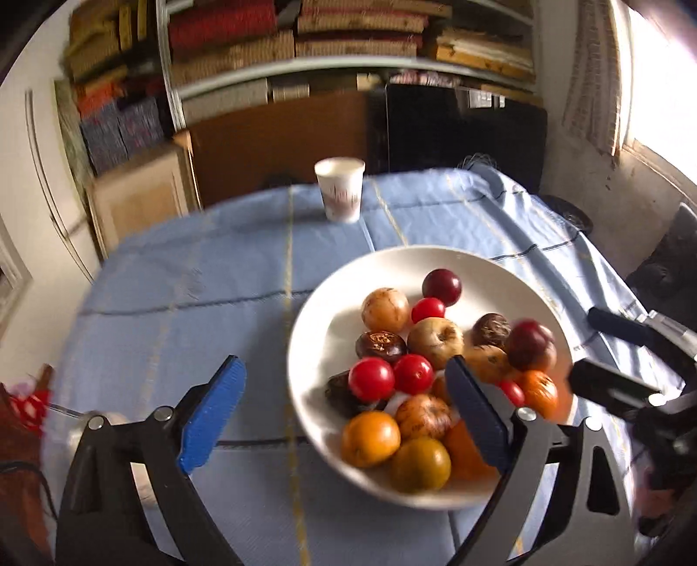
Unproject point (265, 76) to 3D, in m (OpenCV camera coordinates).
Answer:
(-0.339, -0.905, 0.853)

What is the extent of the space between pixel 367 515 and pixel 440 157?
4.145 ft

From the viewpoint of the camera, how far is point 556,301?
10.20 inches

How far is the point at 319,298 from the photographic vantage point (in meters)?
0.24

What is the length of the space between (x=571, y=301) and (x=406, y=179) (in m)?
0.37

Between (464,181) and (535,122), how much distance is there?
43.57 inches

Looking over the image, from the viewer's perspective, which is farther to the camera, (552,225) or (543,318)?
(552,225)

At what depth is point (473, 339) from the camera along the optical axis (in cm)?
21.8

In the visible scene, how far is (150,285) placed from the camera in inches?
12.72

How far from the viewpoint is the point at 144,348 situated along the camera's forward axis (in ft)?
0.80

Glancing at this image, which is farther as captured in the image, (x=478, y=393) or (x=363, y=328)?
(x=363, y=328)

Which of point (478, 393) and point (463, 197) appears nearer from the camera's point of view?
point (478, 393)

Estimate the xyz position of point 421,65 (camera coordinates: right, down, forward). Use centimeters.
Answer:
(34.8, -101.3, 87.5)

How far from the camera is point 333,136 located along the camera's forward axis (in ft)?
3.39

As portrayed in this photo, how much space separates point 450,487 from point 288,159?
3.939ft

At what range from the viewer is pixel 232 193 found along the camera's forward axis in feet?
3.58

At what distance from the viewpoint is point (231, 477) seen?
0.516 feet

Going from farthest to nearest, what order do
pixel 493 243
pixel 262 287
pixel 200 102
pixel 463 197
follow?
pixel 200 102, pixel 463 197, pixel 493 243, pixel 262 287

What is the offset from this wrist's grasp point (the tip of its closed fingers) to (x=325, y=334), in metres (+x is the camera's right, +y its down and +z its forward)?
(-0.017, 0.007, 0.107)

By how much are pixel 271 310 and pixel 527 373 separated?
0.25 meters

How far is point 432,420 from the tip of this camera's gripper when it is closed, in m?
0.08

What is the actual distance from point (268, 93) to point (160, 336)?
111.7 centimetres

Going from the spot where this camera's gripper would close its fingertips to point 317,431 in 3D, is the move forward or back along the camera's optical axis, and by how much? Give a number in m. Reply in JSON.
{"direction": "forward", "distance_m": 0.026}

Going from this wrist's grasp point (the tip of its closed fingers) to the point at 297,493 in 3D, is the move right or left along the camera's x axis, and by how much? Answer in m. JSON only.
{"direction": "left", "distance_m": 0.034}

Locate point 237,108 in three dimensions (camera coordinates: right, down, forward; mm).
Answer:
(-468, -777, 909)

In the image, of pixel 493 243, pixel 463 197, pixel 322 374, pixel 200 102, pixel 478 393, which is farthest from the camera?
pixel 200 102

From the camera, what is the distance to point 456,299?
9.61 inches
